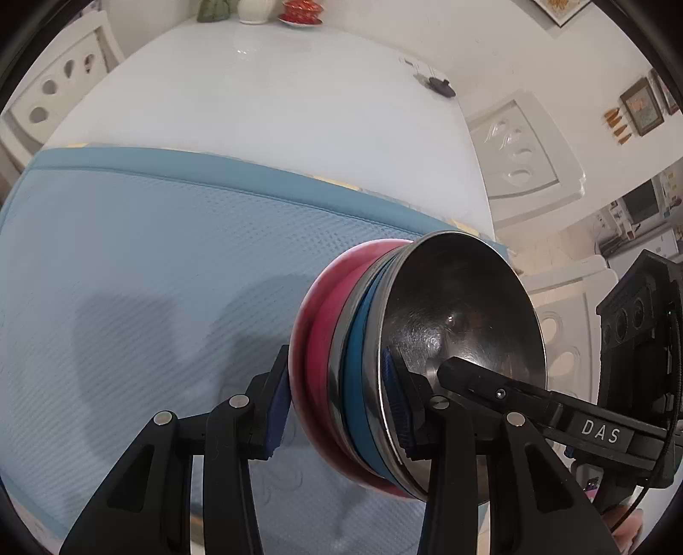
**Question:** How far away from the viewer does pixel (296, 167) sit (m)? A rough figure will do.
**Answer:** 0.24 meters

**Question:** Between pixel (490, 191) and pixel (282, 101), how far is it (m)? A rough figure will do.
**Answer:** 0.41 meters

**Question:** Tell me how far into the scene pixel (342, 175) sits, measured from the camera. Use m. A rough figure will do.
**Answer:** 0.26 meters

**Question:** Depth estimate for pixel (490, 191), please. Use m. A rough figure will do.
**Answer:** 0.44 meters

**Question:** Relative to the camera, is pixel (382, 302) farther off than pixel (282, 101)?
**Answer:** no

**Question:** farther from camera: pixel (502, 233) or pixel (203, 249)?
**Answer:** pixel (502, 233)

